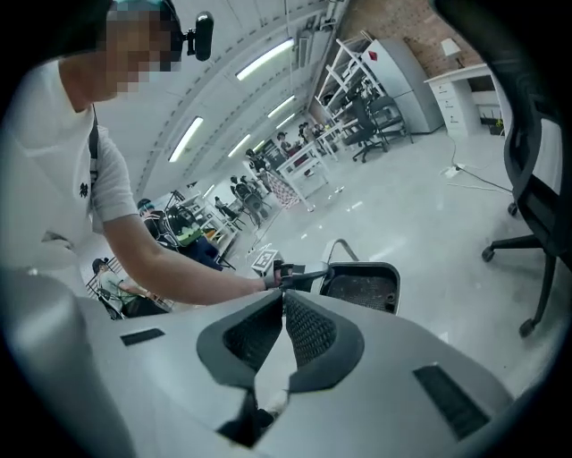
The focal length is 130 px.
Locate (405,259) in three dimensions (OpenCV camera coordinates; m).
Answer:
(0.677, 0.189, 0.604)

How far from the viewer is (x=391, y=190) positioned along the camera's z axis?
1067mm

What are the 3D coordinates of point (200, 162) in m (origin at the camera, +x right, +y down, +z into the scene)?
(-2.733, -2.064, 3.672)

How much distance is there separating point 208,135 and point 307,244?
4027 mm

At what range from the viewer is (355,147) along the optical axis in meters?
2.796

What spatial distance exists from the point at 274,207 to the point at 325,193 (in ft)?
5.988

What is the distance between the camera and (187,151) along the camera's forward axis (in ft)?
9.517

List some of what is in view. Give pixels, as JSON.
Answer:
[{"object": "container", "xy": [363, 287]}]

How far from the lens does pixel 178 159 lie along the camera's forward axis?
284.2 centimetres

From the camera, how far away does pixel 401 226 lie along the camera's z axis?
2.490 feet

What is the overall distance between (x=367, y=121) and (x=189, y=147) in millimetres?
4055

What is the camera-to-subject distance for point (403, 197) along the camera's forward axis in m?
0.903

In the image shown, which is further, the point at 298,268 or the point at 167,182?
the point at 167,182

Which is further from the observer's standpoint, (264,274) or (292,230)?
(292,230)

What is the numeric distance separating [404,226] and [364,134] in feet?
6.007

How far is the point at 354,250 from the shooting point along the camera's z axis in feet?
3.046

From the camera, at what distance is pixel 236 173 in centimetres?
469.4

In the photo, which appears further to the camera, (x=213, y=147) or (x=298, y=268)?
(x=213, y=147)
